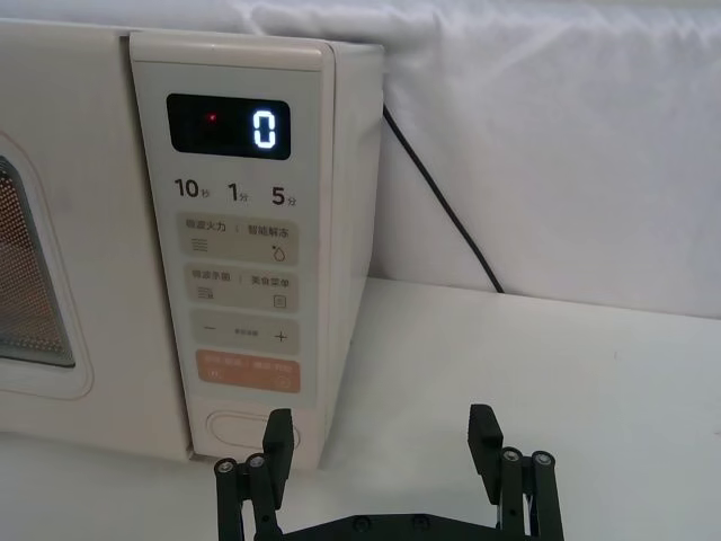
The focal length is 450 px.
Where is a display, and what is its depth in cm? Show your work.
Pixel: (208, 124)
Edge pixels: (169, 122), (290, 131)
Size in pixels = sqrt((290 - 169)^2 + (131 - 122)^2) = 121 px
Actual size: about 5.2 cm
Depth = focal length * actual size / size in pixels = 450 * 5.2 / 121 = 19.3 cm
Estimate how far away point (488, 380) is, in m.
0.39
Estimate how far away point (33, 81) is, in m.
0.18
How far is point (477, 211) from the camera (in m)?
0.48
